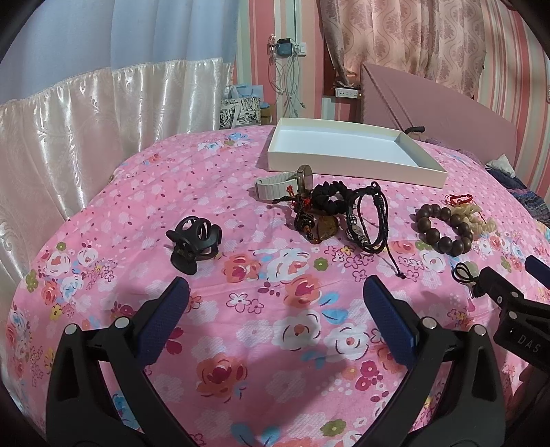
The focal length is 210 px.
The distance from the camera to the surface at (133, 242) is 21.3 cm.
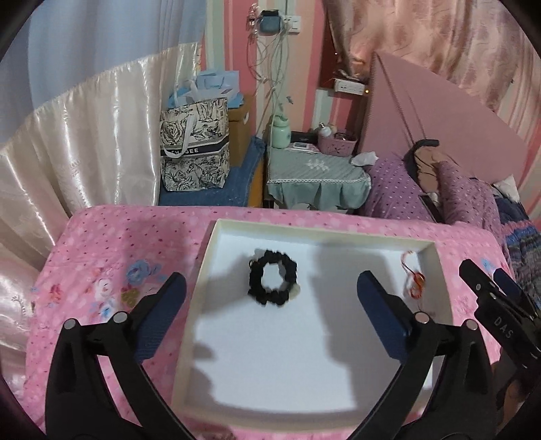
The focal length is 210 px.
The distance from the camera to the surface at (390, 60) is 62.6 cm.
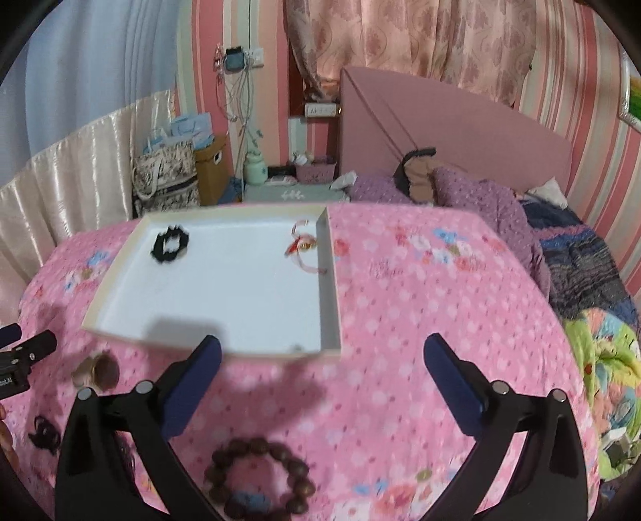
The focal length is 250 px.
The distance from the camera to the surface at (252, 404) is 20.1 cm.
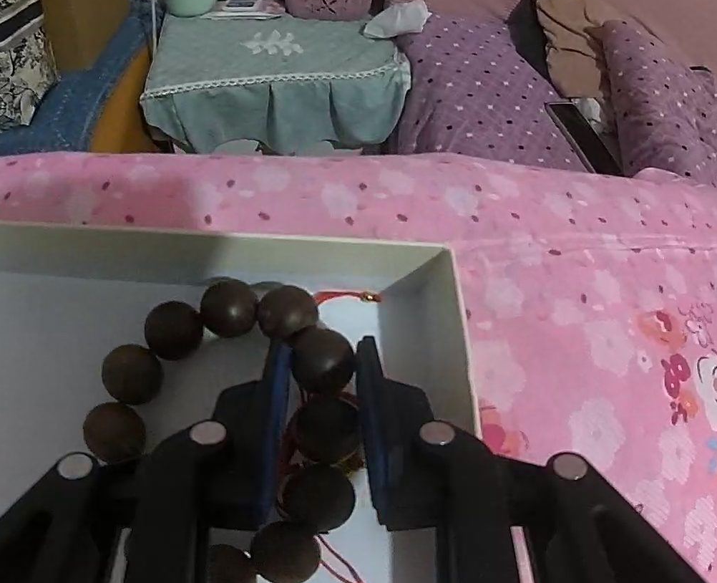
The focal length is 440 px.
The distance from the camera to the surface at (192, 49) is 66.2 cm.
